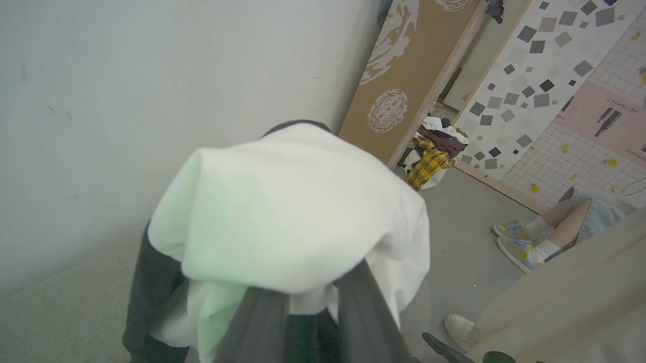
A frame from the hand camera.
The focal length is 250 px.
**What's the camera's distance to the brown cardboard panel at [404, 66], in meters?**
It's 0.915 m away.

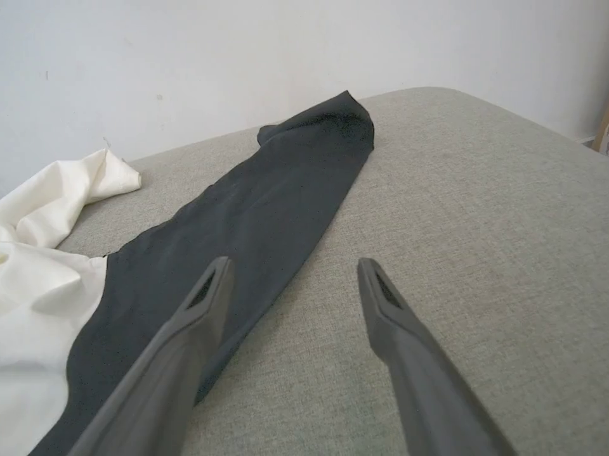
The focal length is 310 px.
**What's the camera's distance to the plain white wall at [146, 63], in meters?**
It's 0.492 m away.

